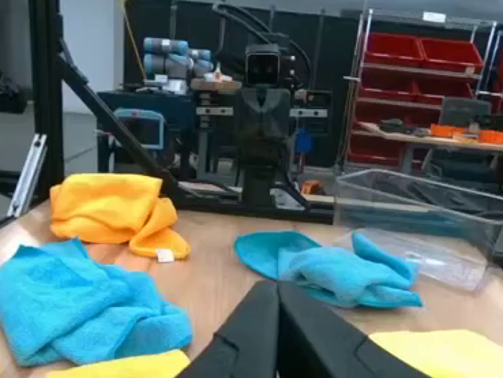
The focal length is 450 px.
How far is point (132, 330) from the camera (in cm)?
36.9
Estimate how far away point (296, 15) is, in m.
3.805
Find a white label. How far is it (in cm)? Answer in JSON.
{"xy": [435, 17], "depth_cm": 377.8}
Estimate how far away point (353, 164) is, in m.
3.935
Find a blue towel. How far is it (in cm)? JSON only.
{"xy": [85, 310], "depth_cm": 39.2}
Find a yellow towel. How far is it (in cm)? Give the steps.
Pixel: (108, 206)
Edge pixels: (52, 211), (176, 217)
Size in the image = sqrt((176 - 52)^2 + (217 - 211)^2) = 124 px
Physical size ≈ 17.0 cm
Depth = focal length * physical size / size in the image = 450 * 17.0 / 124 = 61.7 cm
